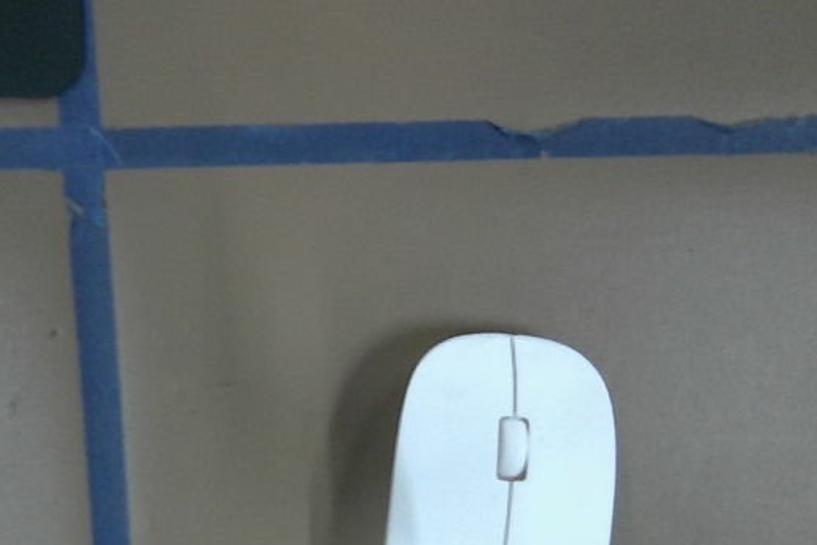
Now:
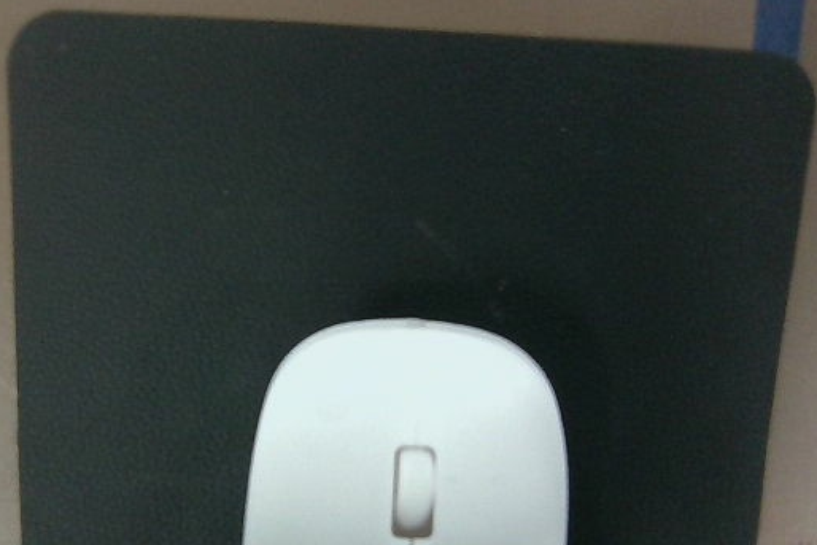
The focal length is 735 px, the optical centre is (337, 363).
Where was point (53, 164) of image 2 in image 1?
out of view
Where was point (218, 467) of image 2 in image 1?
out of view
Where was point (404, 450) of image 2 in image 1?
moved
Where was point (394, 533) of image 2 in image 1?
moved
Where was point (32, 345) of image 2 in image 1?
out of view
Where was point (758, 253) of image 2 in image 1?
out of view
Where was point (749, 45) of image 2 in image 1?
out of view
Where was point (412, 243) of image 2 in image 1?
out of view
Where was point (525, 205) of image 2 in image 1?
out of view
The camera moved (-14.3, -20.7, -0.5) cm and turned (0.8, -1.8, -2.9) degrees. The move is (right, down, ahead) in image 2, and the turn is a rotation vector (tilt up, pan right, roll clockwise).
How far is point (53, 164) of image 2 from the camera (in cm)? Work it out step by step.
Same point in image 1: out of view, so can't triangulate
Estimated depth ≈ 14.7 cm
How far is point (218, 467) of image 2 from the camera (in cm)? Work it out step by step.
Same point in image 1: out of view, so can't triangulate
Estimated depth ≈ 16.0 cm
